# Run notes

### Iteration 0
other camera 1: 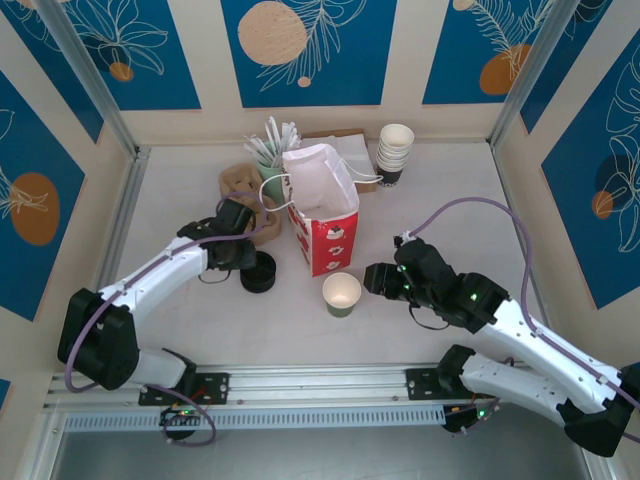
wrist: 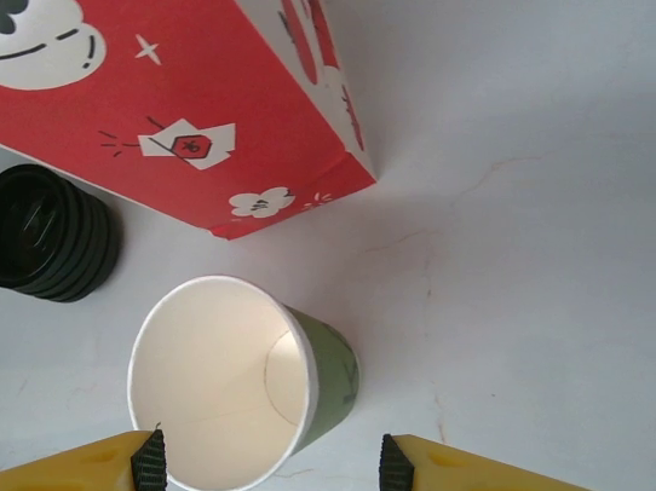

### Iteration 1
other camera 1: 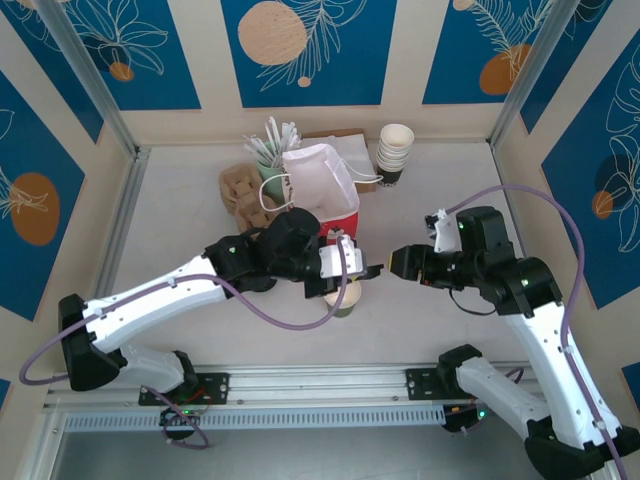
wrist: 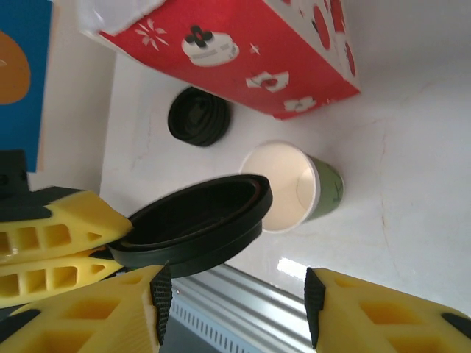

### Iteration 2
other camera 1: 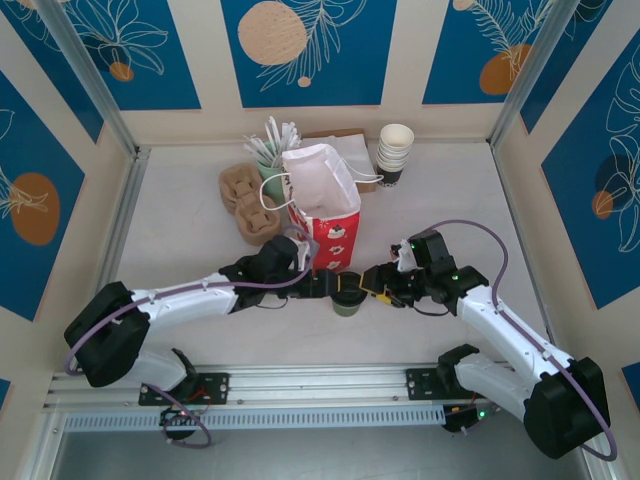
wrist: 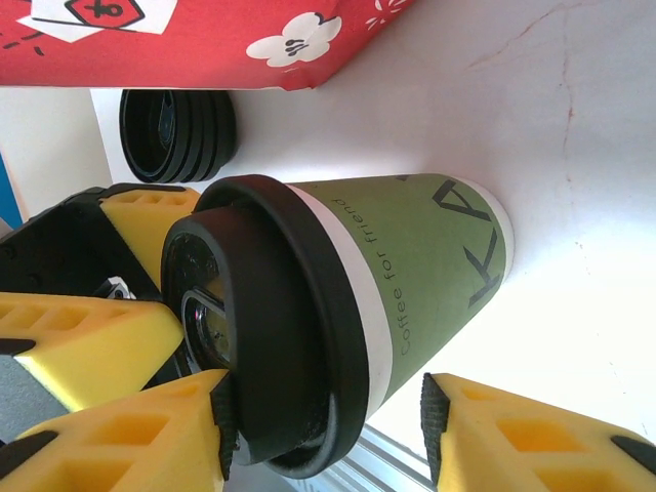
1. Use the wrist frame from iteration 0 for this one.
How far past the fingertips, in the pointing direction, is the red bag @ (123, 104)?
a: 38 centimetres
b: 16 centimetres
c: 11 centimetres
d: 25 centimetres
c
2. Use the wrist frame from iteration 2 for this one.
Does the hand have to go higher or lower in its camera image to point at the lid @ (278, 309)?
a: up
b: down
a
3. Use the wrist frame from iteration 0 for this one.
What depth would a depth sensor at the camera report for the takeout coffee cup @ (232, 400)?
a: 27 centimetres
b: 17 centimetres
a
